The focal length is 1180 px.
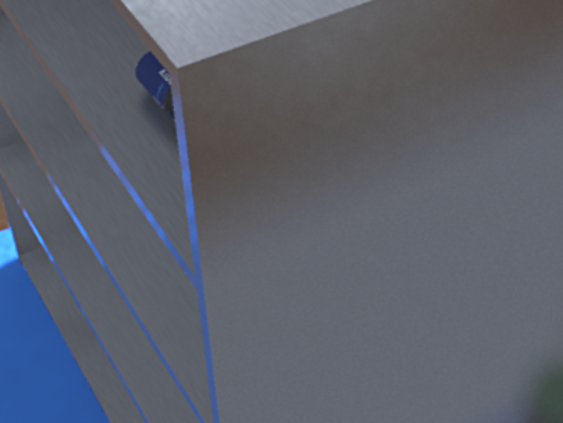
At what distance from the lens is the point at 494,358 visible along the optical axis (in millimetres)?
804

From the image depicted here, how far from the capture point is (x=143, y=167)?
0.680 metres

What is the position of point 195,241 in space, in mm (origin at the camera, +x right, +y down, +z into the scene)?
(-43, 15, 588)

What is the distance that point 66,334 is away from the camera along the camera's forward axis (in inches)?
45.38

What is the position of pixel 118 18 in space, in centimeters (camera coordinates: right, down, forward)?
(-10.9, -12.9, 78.9)

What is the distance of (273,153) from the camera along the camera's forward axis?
57.3 centimetres

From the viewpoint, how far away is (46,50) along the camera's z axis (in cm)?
76.6

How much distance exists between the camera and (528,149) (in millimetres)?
677

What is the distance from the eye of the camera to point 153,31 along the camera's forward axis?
1.744ft

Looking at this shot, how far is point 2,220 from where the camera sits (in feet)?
8.303

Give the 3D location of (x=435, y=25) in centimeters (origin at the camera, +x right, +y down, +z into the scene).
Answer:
(7.6, -9.1, 57.5)

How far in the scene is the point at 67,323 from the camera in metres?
1.163
